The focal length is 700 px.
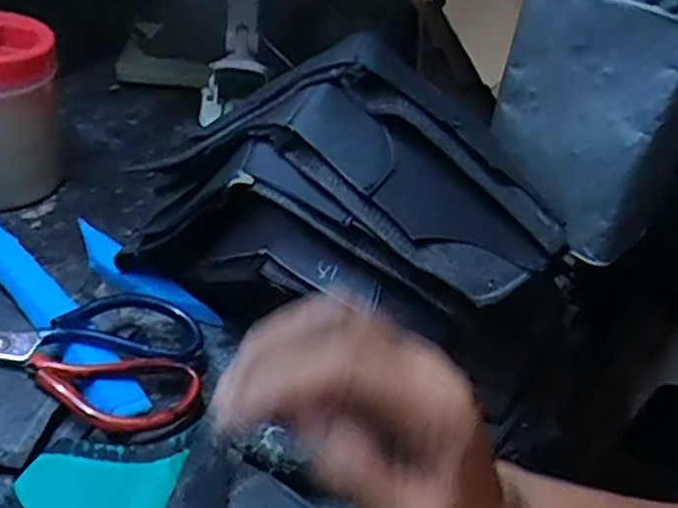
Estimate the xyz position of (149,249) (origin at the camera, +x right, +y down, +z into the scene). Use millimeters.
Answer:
(-136, -3, 504)

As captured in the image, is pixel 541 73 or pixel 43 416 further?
pixel 541 73

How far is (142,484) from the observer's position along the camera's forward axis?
1.122ft

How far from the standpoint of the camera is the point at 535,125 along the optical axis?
0.632m

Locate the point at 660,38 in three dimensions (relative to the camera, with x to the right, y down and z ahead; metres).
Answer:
(0.241, -0.162, 0.525)

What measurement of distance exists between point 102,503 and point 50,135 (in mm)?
407

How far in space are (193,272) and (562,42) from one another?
0.359 meters

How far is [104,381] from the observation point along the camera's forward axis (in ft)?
1.468

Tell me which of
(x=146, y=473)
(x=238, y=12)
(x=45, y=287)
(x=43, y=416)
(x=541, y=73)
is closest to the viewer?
(x=146, y=473)

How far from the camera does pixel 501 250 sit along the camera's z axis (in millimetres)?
425

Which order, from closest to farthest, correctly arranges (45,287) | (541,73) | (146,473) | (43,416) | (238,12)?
(146,473), (43,416), (45,287), (541,73), (238,12)

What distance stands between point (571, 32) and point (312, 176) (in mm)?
297

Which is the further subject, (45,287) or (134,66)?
(134,66)

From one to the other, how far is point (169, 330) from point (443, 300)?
0.718 ft

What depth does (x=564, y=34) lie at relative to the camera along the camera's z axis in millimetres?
585

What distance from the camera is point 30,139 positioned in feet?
1.989

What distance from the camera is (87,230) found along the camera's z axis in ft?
1.916

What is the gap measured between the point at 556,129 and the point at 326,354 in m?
0.462

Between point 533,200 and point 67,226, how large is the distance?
0.393 metres

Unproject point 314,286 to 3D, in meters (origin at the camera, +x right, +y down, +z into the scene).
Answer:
(-0.015, 0.019, 0.422)

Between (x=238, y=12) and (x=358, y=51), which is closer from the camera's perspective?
(x=358, y=51)

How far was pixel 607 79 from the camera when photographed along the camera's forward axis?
1.862 ft

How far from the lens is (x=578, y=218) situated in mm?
641
